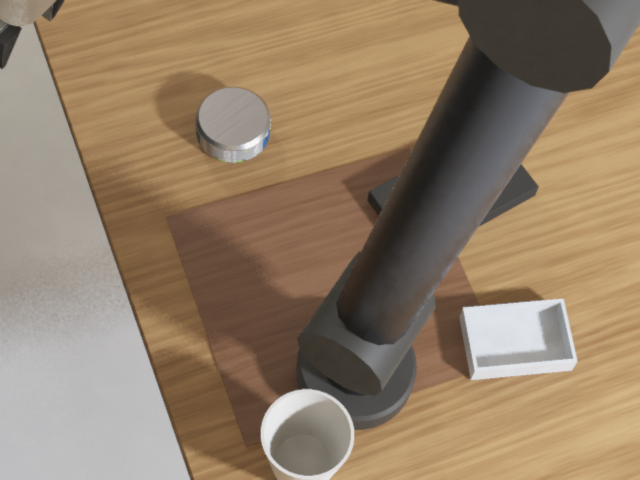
[INFO] the can at x=233, y=124 observed depth: 1.53 m
[INFO] viewer distance to the tray at x=517, y=339: 1.46 m
[INFO] width of the tray at x=517, y=339: 0.08 m
[INFO] the can at x=233, y=124 width, estimated: 0.08 m
[INFO] physical length of the tray at x=517, y=339: 0.12 m
